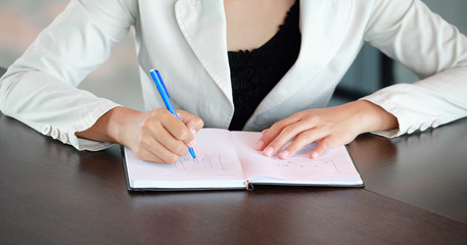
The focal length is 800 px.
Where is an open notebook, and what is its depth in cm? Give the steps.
Pixel: (240, 165)
Edge pixels: (126, 167), (355, 167)
Apparent size = 355 - 126 = 229 px
Real size: about 29.1 cm
Distance = focal length * real size / apparent size = 800 * 29.1 / 229 = 101.7 cm
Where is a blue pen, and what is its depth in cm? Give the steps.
Pixel: (166, 98)
Edge pixels: (152, 69), (194, 157)
Apparent size = sqrt((194 - 152)^2 + (157 - 69)^2) = 98 px
Real size: about 12.6 cm
Distance = focal length * real size / apparent size = 800 * 12.6 / 98 = 102.9 cm
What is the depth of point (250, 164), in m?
1.027
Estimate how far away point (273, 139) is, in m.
1.102
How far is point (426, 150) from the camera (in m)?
1.123
